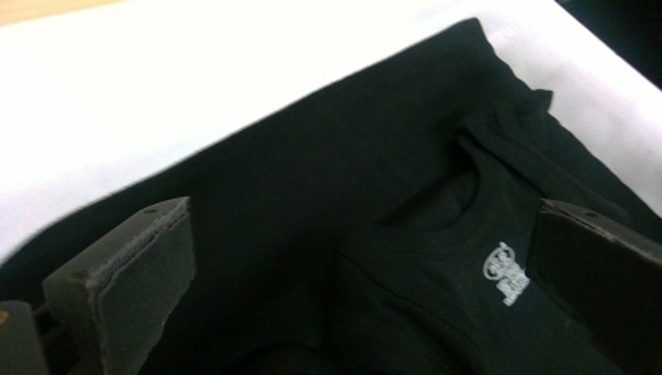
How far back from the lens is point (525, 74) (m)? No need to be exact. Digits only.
0.33
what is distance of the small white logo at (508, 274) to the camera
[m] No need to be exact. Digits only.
0.20
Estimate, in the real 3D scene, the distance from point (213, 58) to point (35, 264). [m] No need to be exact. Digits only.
0.14
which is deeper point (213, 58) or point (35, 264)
point (213, 58)
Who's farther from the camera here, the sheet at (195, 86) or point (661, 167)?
point (661, 167)
